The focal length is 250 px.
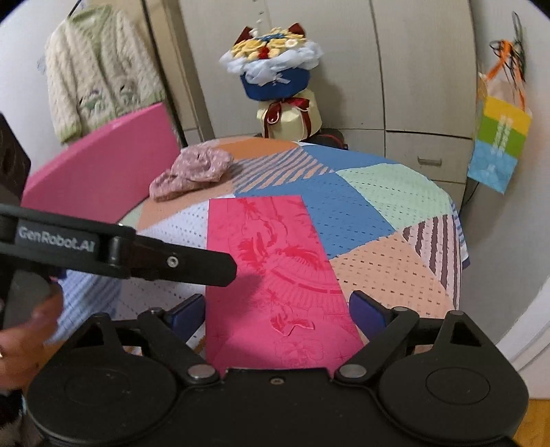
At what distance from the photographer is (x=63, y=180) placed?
21.2 centimetres

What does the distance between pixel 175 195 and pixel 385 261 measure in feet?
0.807

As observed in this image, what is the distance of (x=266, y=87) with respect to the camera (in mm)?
607

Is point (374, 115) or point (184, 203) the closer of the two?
point (184, 203)

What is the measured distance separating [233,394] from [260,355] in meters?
0.070

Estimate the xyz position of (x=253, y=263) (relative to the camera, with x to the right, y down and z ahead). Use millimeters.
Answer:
(-14, 16, 163)

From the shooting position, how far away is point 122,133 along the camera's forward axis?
26.6 centimetres

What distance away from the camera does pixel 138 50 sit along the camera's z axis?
2.669ft

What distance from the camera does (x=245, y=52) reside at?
1.815ft

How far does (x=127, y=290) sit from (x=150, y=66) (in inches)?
46.89

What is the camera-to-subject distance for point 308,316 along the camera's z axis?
131 millimetres

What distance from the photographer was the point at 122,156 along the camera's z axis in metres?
0.276

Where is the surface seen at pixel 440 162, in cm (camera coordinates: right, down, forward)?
(62.2, -28.7, 79.1)

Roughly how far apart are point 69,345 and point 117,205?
28.6 centimetres

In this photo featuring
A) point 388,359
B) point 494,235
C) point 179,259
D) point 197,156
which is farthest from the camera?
point 494,235

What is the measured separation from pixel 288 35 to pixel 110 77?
83.2 centimetres

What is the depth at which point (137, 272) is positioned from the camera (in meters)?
0.102

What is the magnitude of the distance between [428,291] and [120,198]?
34.9 centimetres

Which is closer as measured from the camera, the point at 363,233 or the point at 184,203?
the point at 363,233

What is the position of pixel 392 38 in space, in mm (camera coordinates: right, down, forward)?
(373, -645, 570)

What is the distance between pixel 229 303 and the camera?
0.460ft

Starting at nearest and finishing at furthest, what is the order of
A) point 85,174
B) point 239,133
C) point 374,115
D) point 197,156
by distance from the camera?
point 85,174 < point 197,156 < point 374,115 < point 239,133

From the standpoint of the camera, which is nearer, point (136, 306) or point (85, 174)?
point (136, 306)
